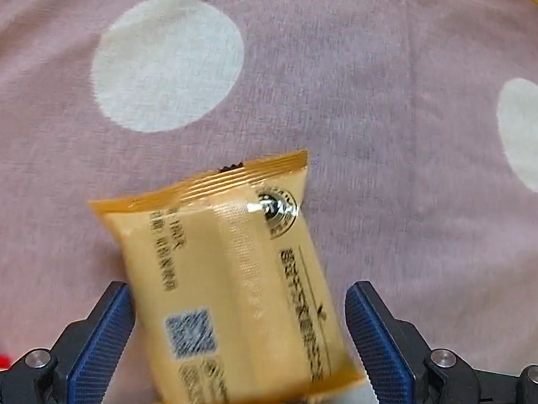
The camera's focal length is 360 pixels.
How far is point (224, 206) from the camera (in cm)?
11.3
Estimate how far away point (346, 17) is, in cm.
15.6
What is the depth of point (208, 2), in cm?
15.3
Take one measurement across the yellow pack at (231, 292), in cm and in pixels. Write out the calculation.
Physical size ~ 6.1 cm
Edge pixels: (136, 315), (322, 271)
Size in pixels = sqrt((322 - 136)**2 + (315 - 271)**2) = 191 px
